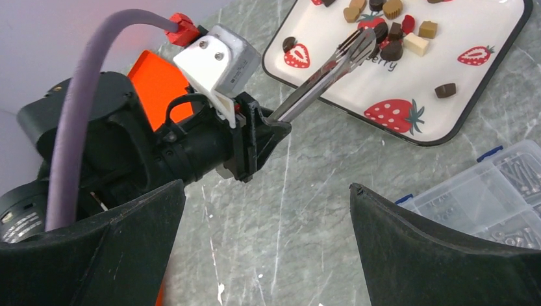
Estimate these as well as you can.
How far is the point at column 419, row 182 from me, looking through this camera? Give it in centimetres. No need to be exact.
roughly 40 cm
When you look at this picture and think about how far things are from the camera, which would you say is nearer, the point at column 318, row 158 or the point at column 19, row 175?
the point at column 318, row 158
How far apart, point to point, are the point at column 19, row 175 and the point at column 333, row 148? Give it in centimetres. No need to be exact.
roughly 87 cm
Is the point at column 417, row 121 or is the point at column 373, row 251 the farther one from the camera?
the point at column 417, row 121
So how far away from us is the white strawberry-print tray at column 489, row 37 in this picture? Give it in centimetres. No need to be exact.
roughly 40 cm
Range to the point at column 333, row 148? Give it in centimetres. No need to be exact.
roughly 46 cm
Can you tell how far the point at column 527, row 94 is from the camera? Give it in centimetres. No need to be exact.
roughly 37 cm
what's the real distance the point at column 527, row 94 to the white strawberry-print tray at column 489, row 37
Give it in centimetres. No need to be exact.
roughly 10 cm
